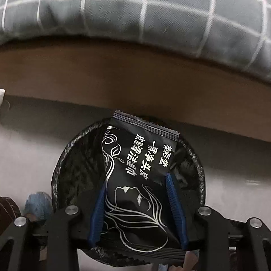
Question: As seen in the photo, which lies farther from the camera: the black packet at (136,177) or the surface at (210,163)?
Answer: The surface at (210,163)

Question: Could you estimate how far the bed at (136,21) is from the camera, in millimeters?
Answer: About 113 millimeters

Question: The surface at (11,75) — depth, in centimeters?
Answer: About 25.8 centimeters

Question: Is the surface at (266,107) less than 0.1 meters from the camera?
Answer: No

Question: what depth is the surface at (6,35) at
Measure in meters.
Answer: About 0.127 meters

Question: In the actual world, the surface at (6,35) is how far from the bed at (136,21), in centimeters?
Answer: About 14.1 centimeters

